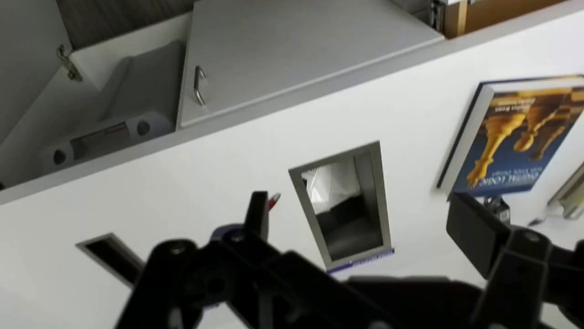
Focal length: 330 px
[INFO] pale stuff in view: yes
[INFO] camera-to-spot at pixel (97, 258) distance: 63.7 cm
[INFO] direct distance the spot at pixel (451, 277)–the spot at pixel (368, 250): 34.2 cm
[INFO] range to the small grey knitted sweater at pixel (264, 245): not in view
